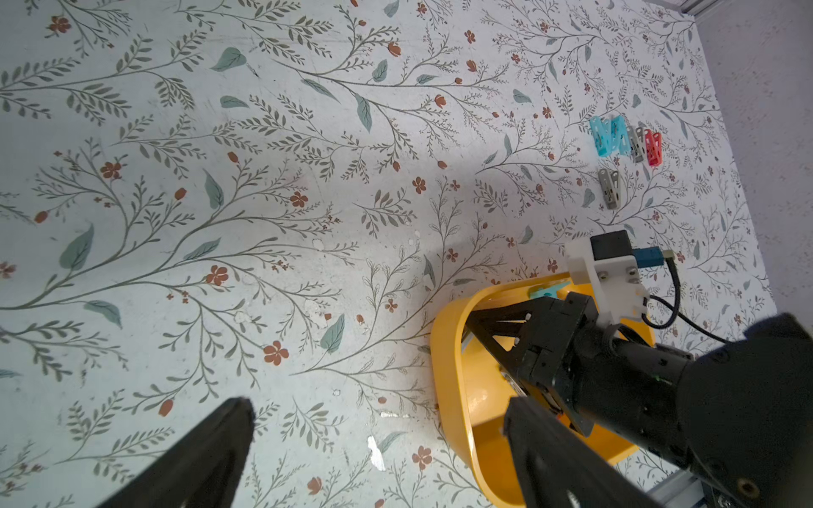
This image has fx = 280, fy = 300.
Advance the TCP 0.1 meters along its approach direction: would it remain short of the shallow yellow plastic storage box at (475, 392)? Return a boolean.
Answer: true
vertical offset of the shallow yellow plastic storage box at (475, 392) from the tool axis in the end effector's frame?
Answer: down: 0.165 meters
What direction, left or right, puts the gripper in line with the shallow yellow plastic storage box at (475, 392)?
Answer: right
